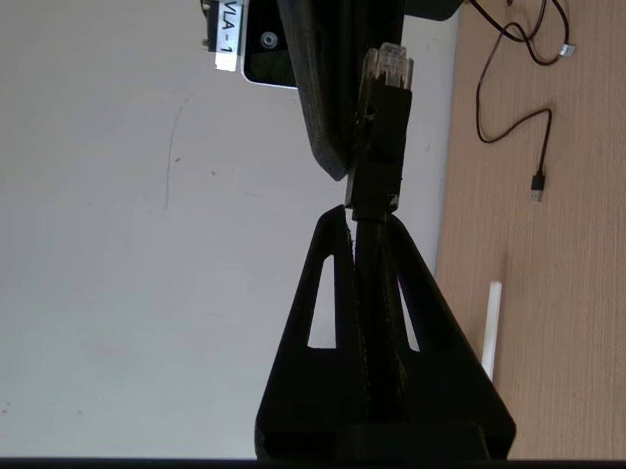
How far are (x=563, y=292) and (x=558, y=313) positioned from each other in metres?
0.02

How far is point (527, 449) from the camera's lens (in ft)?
1.26

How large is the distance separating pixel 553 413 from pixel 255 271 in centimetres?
34.9

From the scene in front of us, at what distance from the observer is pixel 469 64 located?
1.981ft

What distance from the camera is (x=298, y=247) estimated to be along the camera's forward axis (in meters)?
0.55

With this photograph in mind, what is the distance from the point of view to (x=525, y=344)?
0.41m

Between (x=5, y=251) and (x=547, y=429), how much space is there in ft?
1.93

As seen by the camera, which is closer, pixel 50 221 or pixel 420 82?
pixel 50 221

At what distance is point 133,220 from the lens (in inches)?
20.15

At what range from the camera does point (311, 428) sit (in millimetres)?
67

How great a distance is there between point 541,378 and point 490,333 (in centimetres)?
6.3

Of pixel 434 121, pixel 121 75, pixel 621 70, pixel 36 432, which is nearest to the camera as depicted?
pixel 621 70

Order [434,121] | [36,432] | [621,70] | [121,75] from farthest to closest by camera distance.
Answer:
[434,121]
[121,75]
[36,432]
[621,70]

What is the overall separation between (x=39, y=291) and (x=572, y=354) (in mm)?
551

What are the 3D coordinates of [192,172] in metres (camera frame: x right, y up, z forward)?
(-0.150, 0.077, 0.532)

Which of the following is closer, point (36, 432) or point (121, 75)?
point (36, 432)

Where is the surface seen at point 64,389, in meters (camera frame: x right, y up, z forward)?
(-0.281, -0.176, 0.479)

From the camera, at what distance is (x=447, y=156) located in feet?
2.02

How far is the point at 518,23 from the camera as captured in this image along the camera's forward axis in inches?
19.83

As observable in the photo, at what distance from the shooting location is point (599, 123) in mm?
371

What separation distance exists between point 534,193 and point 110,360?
1.645ft

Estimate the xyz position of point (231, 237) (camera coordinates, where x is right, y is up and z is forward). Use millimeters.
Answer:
(-101, -3, 532)

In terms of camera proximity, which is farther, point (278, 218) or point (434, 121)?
point (434, 121)
